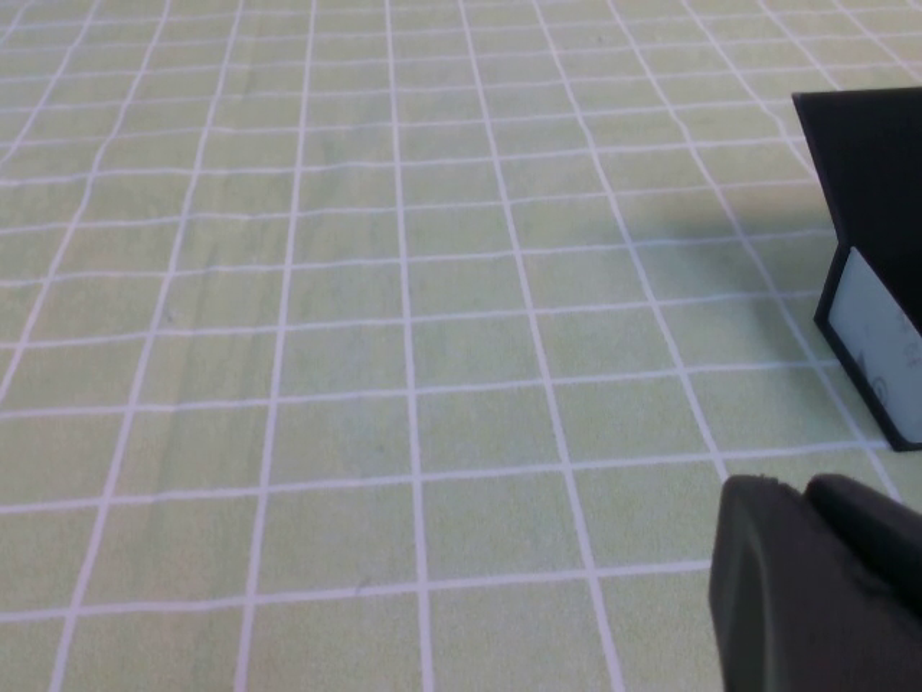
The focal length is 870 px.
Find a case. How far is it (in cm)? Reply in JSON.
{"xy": [872, 189], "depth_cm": 30.5}
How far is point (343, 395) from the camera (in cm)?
31.6
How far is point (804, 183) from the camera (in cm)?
41.9
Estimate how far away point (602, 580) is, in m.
0.256
